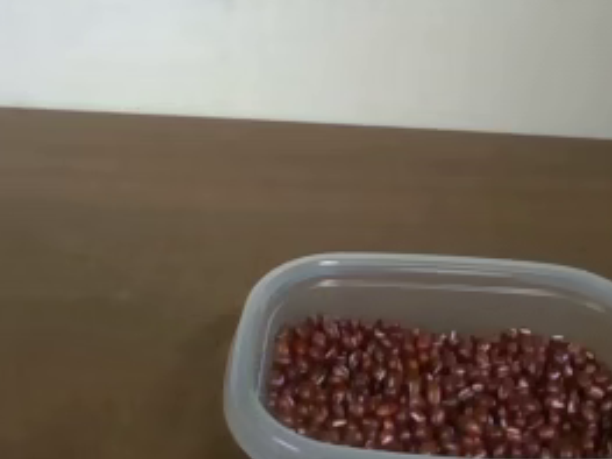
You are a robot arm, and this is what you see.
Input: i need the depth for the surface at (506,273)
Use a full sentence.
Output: The surface at (506,273) sits 31 centimetres from the camera.
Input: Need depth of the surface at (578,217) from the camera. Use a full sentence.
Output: The distance between the camera and the surface at (578,217) comes out to 50 centimetres.
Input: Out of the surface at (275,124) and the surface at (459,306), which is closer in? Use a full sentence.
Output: Of the surface at (275,124) and the surface at (459,306), nearest the camera position is the surface at (459,306).
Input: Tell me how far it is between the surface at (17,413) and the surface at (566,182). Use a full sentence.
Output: The direct distance between the surface at (17,413) and the surface at (566,182) works out to 40 centimetres.
